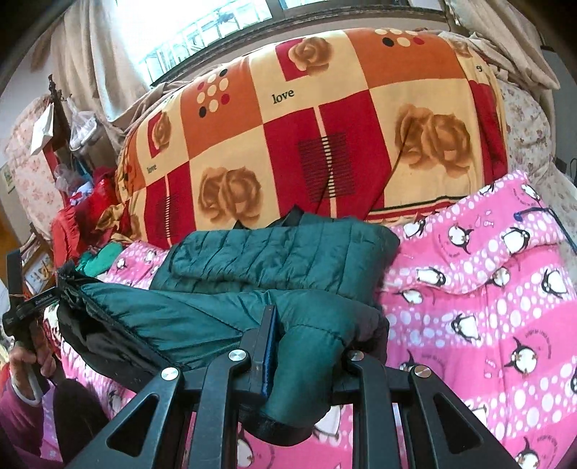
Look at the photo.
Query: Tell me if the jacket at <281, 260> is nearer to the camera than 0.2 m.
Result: No.
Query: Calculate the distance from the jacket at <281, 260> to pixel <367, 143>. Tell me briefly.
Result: Straight line: 0.300 m.
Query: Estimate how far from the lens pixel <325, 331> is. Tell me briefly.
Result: The depth is 0.090 m.
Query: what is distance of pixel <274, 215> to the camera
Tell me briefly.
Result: The depth is 0.499 m.
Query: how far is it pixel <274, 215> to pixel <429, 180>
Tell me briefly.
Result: 0.349 m
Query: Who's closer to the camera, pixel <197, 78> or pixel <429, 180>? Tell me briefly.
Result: That's pixel <429, 180>.
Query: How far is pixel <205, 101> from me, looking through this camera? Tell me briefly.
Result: Somewhere near 0.477 m.
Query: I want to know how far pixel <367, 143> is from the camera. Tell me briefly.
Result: It's roughly 0.397 m from the lens.
